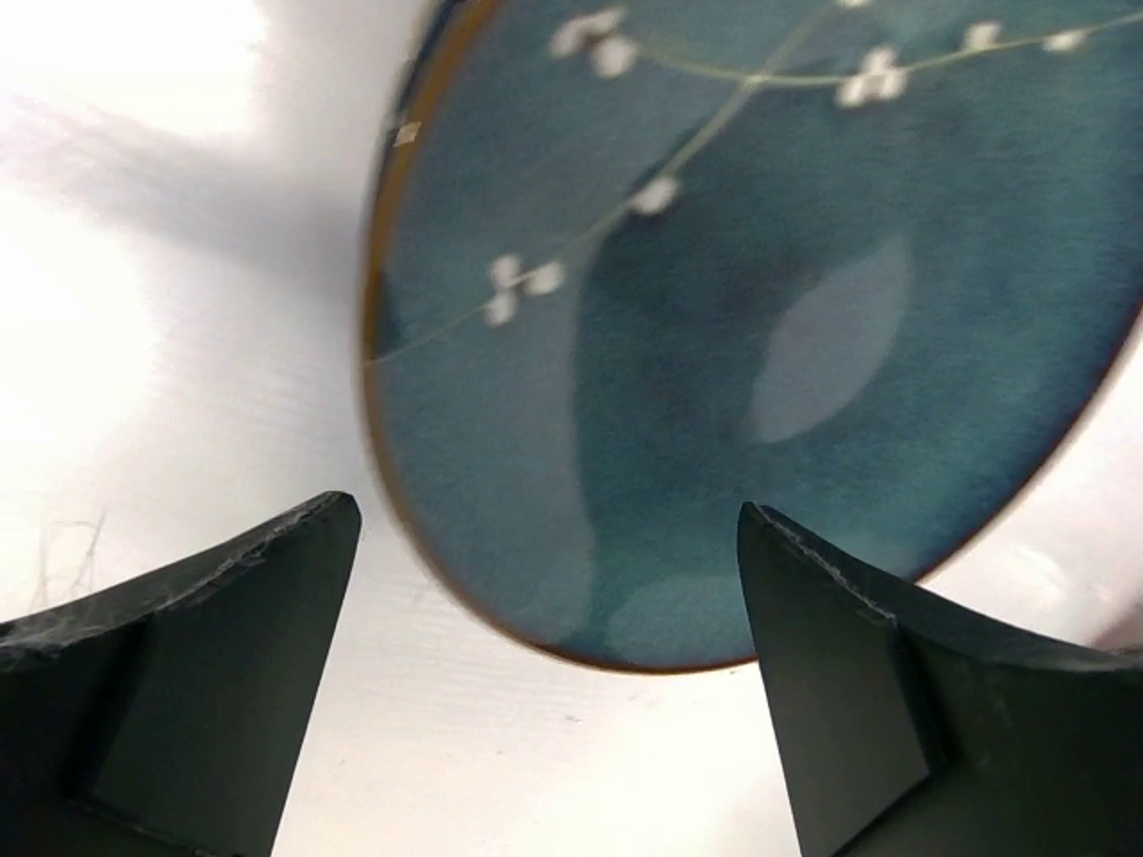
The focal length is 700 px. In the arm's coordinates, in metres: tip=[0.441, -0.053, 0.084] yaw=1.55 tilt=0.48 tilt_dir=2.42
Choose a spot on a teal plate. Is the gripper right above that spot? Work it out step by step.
Teal plate: at (799, 257)
Spot straight below the gripper: (509, 445)
Gap right in the picture ≈ 0.080 m
Gap up in the picture ≈ 0.039 m
Picture right, in the arm's axes = (cos(yaw), sin(yaw)) = (cos(1.55), sin(1.55)) = (0.021, 1.000)
Picture up, in the arm's axes = (-sin(yaw), cos(yaw)) = (-1.000, 0.021)
Move = gap right × picture right + gap up × picture up = 0.080 × (0.021, 1.000) + 0.039 × (-1.000, 0.021) = (-0.037, 0.081) m
New position = tip + move = (0.441, -0.053) + (-0.037, 0.081) = (0.404, 0.028) m
Distance to move = √((-0.037)² + 0.081²) = 0.089 m
Lined up (within 0.02 m)? 0.089 ≥ 0.02, so no
